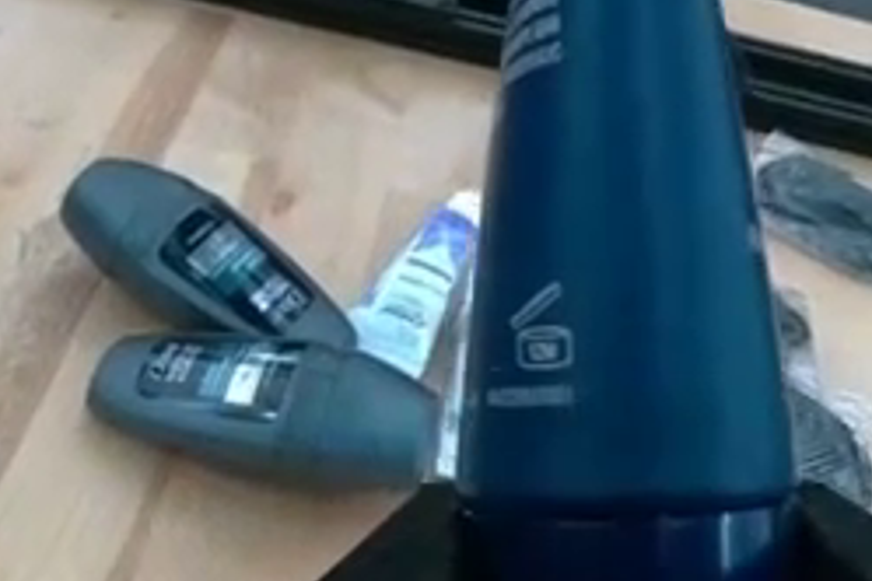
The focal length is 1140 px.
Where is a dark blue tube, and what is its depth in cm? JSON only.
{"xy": [628, 474], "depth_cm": 8.7}
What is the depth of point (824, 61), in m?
0.66
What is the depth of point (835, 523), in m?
0.09
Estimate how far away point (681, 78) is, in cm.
9.5
